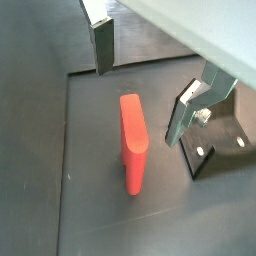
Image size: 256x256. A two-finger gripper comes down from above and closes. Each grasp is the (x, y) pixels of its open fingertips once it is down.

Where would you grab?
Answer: [[114, 143], [150, 136]]

